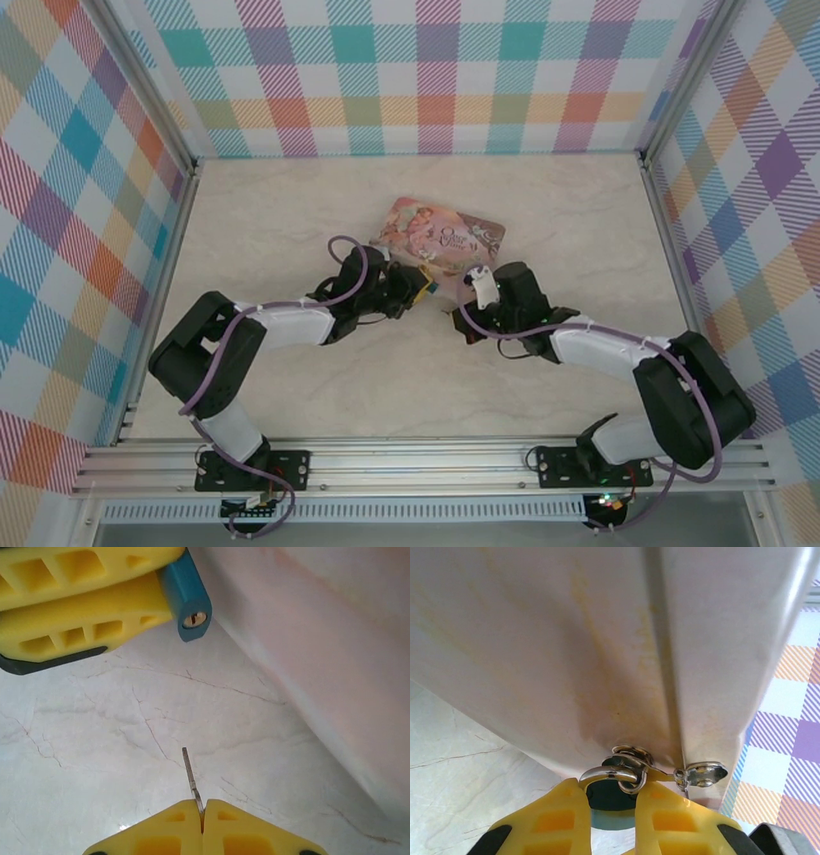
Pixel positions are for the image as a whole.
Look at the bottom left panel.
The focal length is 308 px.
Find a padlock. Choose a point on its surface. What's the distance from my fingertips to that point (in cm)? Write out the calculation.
Where the fingertips would meet: pixel (202, 817), depth ≈ 9.3 cm
Padlock: pixel (186, 591), depth ≈ 8.8 cm
Forward = object depth - fingertip depth = 8.8 - 9.3 = -0.5 cm
Right of the fingertips ≈ -0.5 cm
Down from the fingertips ≈ -6.7 cm
Straight-line distance = sqrt(forward^2 + right^2 + down^2) = sqrt((-0.5)^2 + (-0.5)^2 + (-6.7)^2) = 6.7 cm
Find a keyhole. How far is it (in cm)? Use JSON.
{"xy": [197, 617], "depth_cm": 9.6}
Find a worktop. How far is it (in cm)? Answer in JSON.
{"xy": [68, 749], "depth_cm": 21.9}
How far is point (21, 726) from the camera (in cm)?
25.1
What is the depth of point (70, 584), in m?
0.083
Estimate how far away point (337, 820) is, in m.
0.135
